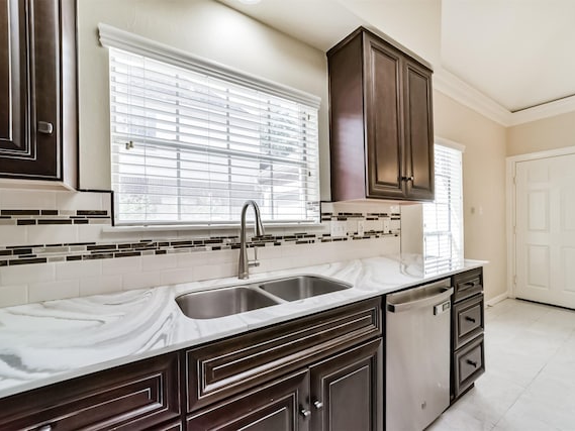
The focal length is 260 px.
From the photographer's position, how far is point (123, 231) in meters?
1.24

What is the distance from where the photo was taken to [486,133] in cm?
351

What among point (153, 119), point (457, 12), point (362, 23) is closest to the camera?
point (153, 119)

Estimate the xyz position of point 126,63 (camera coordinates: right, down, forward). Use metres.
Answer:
(-0.80, -0.76, 1.30)

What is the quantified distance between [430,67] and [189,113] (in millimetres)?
1967

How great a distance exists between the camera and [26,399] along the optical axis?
582 mm

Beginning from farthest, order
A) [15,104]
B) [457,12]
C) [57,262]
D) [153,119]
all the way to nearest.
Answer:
[457,12] > [153,119] > [57,262] > [15,104]

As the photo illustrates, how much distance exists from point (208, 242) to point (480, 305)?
6.34 feet

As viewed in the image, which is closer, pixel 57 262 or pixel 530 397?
pixel 57 262

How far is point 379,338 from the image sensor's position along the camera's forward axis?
1.25 meters

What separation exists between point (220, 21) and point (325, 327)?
70.5 inches

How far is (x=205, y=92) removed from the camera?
150 centimetres

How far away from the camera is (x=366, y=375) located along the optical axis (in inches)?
47.3

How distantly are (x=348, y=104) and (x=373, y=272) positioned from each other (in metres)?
1.18

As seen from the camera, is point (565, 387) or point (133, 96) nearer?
point (133, 96)

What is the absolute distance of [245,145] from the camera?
5.37ft

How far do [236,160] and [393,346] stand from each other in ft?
4.39

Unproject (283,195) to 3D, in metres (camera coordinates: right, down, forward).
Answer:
(-0.03, -0.14, 1.81)

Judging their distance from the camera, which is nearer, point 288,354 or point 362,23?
point 288,354

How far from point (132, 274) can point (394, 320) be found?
1.30m

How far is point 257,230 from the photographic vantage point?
1335mm

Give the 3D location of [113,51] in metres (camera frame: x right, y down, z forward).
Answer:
(-0.84, -0.79, 1.26)

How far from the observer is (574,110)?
10.9 feet
